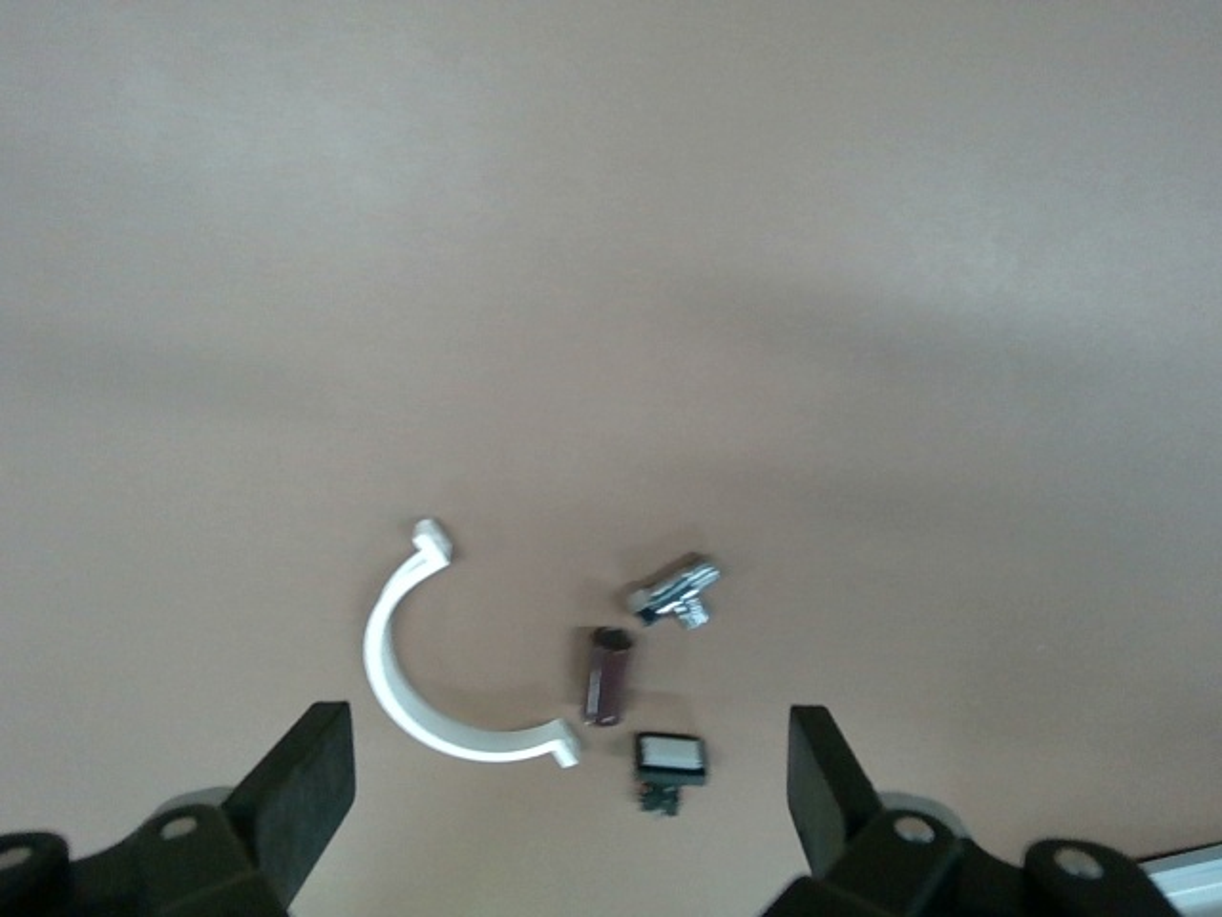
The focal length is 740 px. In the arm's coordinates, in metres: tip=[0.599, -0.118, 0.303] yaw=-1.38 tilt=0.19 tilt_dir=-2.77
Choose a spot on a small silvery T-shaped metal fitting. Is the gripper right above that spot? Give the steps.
Small silvery T-shaped metal fitting: pixel (673, 591)
Spot straight below the gripper: (582, 430)
Offset right in the image: about 0.055 m
Offset up in the image: about -0.105 m
Image right, in the arm's axes = (cos(yaw), sin(yaw)) = (cos(-1.38), sin(-1.38)) = (0.190, -0.982)
Image up, in the arm's axes = (-sin(yaw), cos(yaw)) = (0.982, 0.190)
Move = offset right * image right + offset up * image up = 0.055 * (0.190, -0.982) + (-0.105) * (0.982, 0.190) = (-0.093, -0.074) m
Target = tip + move = (0.599, -0.118) + (-0.093, -0.074) = (0.506, -0.192) m
Length of the move = sqrt((-0.093)^2 + (-0.074)^2) = 0.119 m
Lined up (within 0.02 m)? 0.119 >= 0.02, so no
